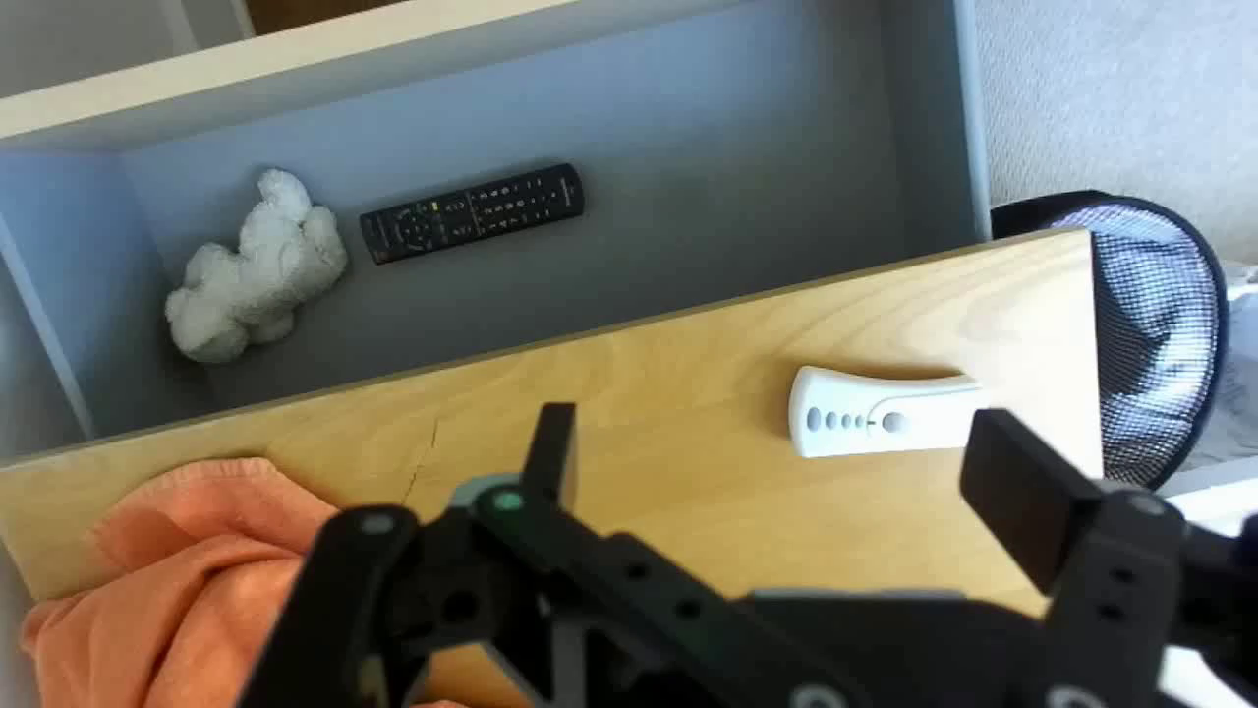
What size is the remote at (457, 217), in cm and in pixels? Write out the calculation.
True size: about 21.1 cm
Edges: (365, 241), (581, 187)
Size in pixels = sqrt((581 - 365)^2 + (241 - 187)^2) = 223 px
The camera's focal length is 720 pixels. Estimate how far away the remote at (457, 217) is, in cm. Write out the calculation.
Depth = focal length * true size / size in pixels = 720 * 21.1 / 223 = 68.1 cm
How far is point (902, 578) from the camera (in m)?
0.547
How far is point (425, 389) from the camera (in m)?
0.510
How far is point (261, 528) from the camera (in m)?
0.526
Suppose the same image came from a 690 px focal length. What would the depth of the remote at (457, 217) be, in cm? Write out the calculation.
Depth = focal length * true size / size in pixels = 690 * 21.1 / 223 = 65.3 cm
